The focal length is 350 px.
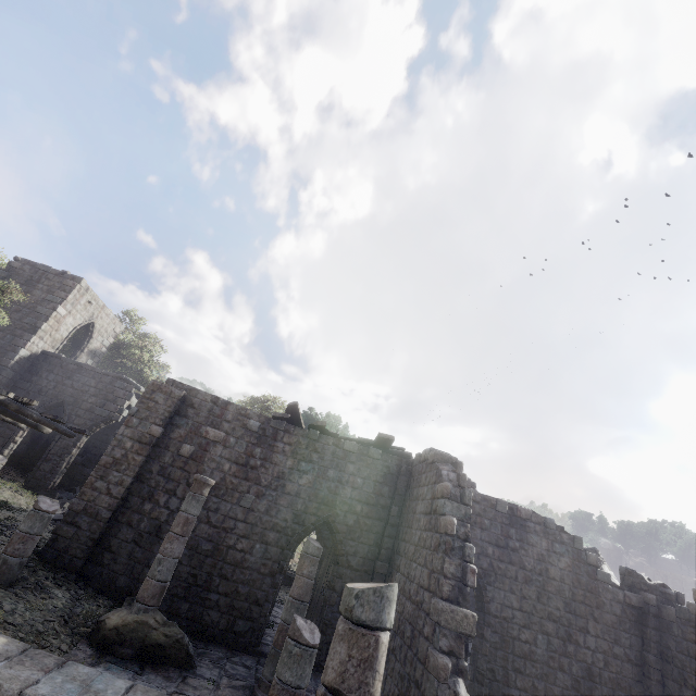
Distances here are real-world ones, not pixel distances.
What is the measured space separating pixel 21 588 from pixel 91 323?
1881 centimetres

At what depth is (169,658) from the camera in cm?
814

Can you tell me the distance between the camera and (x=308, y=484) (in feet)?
41.8

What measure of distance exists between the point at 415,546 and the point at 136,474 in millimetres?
9436

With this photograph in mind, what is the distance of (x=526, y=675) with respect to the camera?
11.3 m

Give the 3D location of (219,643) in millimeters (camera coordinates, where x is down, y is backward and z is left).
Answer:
(8842, -10422, 3859)

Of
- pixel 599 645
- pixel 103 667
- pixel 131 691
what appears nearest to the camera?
pixel 131 691

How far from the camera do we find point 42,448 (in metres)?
20.3

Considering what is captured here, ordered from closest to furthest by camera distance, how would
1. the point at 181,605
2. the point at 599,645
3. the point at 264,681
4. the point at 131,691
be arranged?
1. the point at 131,691
2. the point at 264,681
3. the point at 181,605
4. the point at 599,645

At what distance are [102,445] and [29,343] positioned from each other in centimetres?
699

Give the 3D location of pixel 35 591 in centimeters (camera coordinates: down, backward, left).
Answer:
(607, -870, 781)

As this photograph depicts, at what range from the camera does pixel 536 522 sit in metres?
13.4

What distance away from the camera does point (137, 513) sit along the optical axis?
11.5m

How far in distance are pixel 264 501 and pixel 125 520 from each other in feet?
14.6

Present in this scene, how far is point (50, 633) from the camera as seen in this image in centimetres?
748

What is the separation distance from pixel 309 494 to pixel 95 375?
600 inches

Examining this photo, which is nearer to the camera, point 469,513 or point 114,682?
point 114,682

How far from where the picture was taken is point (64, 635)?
7695 mm

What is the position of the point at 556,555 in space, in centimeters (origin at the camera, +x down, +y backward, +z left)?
(770, -1293, -774)

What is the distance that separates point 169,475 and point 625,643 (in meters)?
16.8

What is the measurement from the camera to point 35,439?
20.2 m

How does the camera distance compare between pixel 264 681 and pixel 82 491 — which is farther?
pixel 82 491

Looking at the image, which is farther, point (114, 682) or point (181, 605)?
point (181, 605)
